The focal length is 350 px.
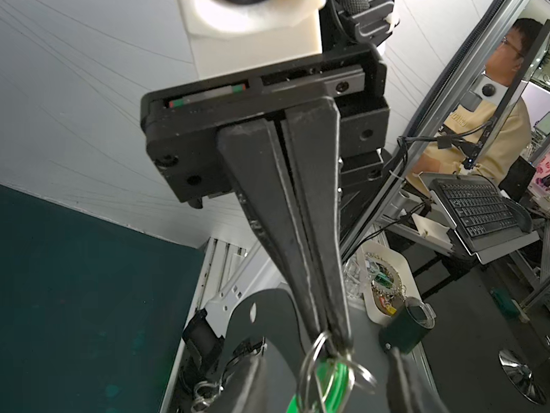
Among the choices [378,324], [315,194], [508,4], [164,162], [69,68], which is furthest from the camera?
[378,324]

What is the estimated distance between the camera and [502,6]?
1.757 feet

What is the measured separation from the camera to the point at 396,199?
0.762 meters

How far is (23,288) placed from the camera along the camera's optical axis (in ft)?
2.043

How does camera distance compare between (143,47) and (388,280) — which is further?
(388,280)

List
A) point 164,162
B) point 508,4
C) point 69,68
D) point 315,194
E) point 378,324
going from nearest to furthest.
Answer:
point 315,194 < point 164,162 < point 508,4 < point 69,68 < point 378,324

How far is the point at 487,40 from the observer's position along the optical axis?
0.564 m

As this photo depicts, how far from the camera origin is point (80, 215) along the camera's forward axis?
0.764 meters

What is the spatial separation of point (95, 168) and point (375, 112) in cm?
74.1

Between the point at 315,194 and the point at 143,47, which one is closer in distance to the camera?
the point at 315,194

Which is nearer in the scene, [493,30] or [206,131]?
[206,131]

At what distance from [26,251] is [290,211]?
678mm

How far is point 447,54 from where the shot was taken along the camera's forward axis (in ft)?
1.963

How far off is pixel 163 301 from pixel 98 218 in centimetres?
22.0

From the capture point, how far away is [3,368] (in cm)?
53.9

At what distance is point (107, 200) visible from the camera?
81.5cm

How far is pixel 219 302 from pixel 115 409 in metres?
0.189

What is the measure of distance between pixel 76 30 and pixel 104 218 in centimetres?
36.3

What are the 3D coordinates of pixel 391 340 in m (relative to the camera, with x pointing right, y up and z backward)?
(0.274, -0.287, -0.814)

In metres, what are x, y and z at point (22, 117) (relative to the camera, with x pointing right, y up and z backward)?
(-0.462, 0.160, -0.730)

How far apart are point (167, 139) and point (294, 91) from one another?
54mm

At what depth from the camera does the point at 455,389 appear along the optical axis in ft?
6.642

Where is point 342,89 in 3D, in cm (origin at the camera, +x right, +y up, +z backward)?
(3.1, 4.9, -15.2)
